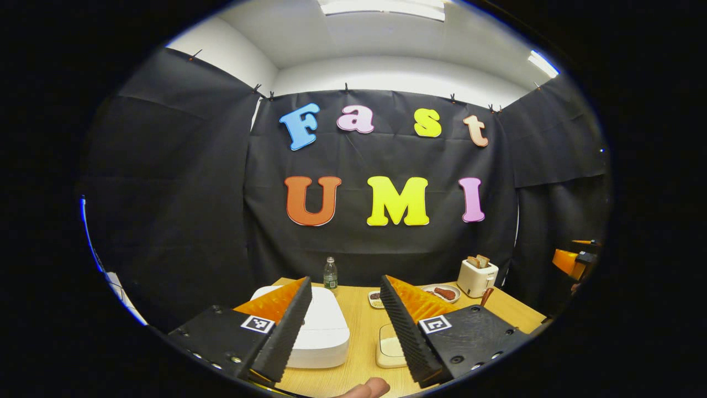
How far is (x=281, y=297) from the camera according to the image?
9.8 centimetres

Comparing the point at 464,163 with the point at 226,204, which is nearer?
the point at 226,204

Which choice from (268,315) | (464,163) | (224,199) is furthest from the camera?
(464,163)

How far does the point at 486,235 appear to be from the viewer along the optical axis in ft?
2.535

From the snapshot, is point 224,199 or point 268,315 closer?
point 268,315

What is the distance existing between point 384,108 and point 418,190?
2.011ft

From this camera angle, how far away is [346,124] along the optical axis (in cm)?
93.7

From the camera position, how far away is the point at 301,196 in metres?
0.903

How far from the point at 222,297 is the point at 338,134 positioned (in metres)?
1.233

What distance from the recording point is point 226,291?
639mm

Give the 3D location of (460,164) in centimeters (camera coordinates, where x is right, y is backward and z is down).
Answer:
(63.7, -87.3, -24.4)

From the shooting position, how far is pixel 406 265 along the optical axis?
0.856m

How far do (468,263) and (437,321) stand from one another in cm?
77.0

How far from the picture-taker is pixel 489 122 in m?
0.836

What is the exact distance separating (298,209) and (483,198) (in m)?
1.055

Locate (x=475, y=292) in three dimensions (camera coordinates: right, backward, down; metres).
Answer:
(0.497, -0.488, 0.418)

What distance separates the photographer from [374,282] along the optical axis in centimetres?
85.8
